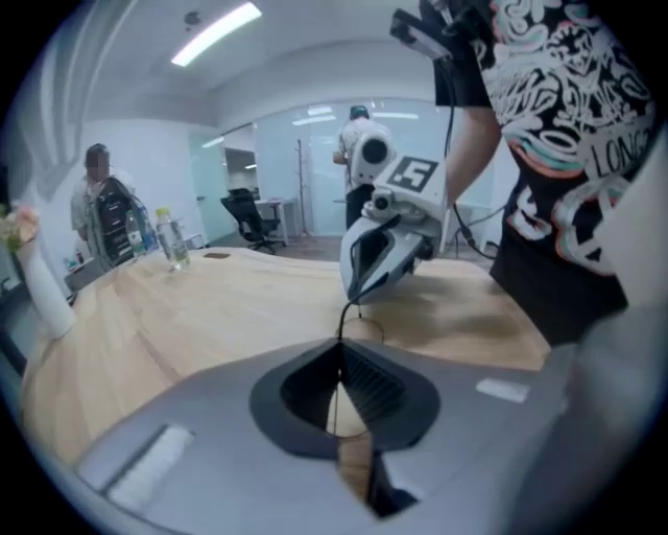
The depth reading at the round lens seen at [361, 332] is 0.6 feet.
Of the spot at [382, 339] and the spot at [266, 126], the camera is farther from the spot at [266, 126].
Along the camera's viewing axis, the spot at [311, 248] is 8.5 feet out.
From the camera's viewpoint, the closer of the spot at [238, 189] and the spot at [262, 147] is the spot at [238, 189].
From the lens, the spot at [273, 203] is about 7.7 feet away.
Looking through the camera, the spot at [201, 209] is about 8.7 feet away.
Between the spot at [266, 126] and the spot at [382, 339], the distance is 12.7 feet.
